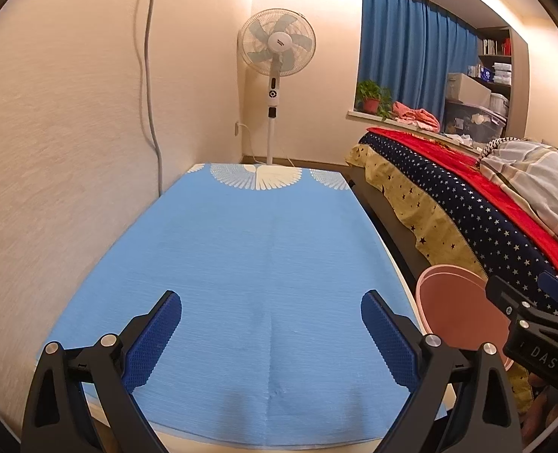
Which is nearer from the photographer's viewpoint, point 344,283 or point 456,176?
point 344,283

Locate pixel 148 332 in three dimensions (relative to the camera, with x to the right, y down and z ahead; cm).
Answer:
(-4.9, 4.0, 7.1)

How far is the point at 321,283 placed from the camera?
12.36 inches

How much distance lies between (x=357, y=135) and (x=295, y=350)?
66.88 inches

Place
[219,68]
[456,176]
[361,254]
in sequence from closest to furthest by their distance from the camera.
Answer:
[361,254] < [456,176] < [219,68]

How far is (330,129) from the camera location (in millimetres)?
1566

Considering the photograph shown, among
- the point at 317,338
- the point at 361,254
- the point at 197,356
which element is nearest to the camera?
the point at 197,356

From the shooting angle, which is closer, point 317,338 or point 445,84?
point 317,338

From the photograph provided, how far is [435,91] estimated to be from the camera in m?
1.795

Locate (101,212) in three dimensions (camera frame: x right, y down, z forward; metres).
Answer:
(-0.272, -0.022, 0.281)

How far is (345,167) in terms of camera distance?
5.598 feet

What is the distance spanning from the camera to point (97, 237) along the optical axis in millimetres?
274

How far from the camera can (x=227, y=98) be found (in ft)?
3.252

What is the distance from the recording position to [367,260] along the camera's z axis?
358mm

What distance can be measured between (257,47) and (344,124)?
2.781ft

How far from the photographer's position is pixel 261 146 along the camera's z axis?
5.313ft

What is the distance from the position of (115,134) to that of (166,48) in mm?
253

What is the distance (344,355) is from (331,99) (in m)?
1.636

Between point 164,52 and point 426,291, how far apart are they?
727mm

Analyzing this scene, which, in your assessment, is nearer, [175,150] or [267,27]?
[175,150]

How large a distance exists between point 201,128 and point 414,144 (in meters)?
0.783

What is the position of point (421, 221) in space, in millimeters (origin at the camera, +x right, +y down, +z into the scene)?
(424, -15, 600)

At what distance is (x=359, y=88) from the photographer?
5.114 ft
